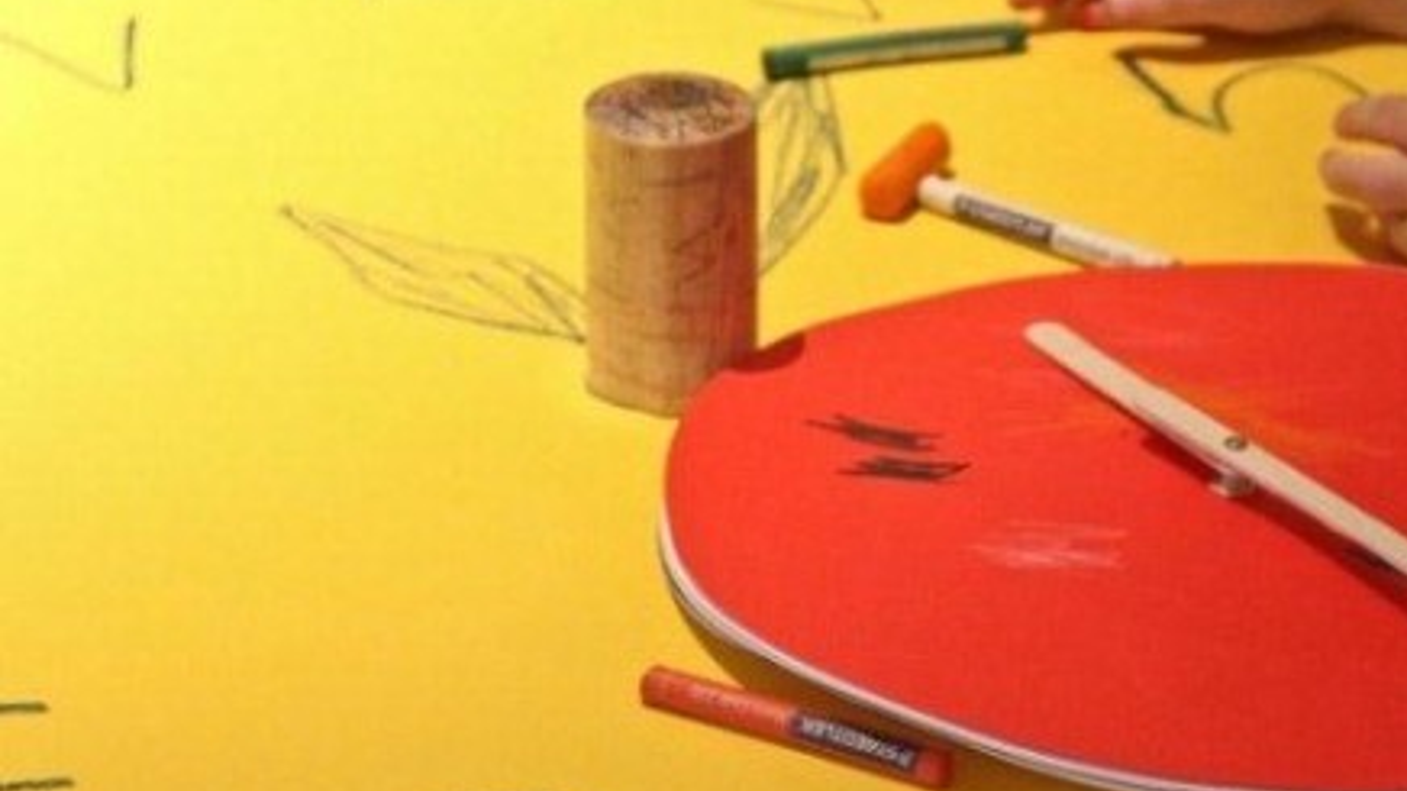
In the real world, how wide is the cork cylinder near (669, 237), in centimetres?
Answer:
3.6
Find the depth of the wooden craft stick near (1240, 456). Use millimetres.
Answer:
923
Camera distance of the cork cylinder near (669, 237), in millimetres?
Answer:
957
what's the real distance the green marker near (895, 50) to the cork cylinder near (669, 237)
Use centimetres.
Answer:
17.9
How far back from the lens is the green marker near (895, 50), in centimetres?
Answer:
112.2
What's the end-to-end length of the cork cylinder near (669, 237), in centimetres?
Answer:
7.1
